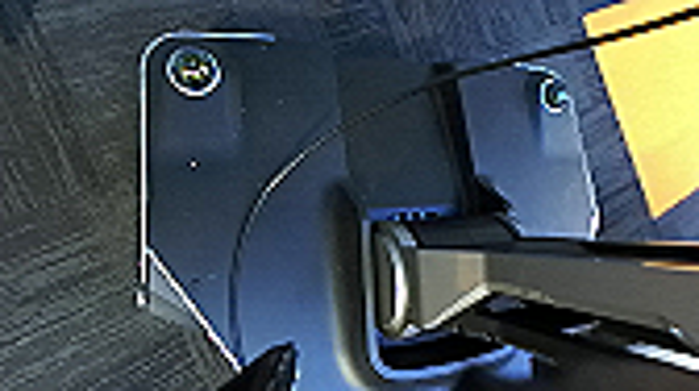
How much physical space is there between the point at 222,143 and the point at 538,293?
0.344m

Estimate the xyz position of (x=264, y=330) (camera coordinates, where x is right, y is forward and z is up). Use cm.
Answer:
(-8.3, 38.6, -13.0)

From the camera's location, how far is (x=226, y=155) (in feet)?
1.372

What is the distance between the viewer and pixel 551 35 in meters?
1.010

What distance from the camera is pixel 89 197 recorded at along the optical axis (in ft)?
2.004

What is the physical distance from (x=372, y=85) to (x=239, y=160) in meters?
0.238

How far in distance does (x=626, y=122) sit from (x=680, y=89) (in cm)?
30.9

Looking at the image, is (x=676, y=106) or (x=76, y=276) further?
(x=676, y=106)

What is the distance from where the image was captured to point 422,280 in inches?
14.55

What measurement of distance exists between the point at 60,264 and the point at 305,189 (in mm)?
450

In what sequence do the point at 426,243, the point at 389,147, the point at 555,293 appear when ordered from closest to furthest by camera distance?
1. the point at 555,293
2. the point at 426,243
3. the point at 389,147

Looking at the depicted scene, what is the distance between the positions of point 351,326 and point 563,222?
37.5 cm

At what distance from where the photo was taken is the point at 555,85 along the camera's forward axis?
0.607 meters

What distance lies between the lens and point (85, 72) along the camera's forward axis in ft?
2.027

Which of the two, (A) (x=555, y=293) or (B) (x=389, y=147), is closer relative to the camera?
(A) (x=555, y=293)

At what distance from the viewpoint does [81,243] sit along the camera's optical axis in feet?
1.980

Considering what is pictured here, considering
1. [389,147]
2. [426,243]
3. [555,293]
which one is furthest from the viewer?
[389,147]

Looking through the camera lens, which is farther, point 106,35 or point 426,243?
point 106,35

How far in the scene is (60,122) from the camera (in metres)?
0.602

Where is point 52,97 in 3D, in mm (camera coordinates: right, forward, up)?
(-474, 599, 175)

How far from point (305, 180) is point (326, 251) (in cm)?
8.7

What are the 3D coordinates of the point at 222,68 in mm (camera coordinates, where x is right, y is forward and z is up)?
(-142, 434, 160)

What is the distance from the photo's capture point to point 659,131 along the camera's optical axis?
1178 mm
